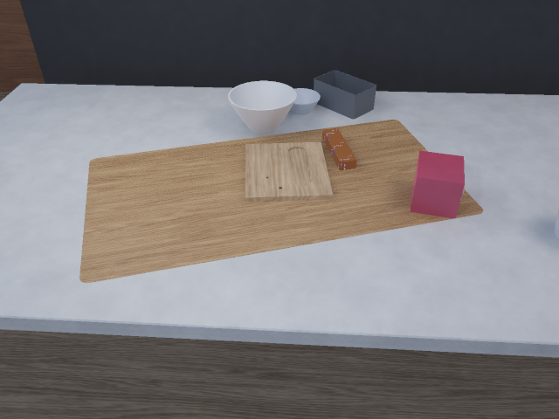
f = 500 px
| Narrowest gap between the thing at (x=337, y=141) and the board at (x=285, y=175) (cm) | 1 |
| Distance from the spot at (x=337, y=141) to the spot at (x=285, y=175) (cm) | 15 |
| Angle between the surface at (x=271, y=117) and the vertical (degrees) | 28 |
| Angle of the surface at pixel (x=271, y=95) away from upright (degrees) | 29 |
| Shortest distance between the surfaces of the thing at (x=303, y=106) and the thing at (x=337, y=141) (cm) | 10 |
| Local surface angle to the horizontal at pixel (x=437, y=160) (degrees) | 0 |
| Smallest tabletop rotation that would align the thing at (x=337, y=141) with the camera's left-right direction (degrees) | 79 |
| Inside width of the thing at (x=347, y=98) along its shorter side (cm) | 7 |
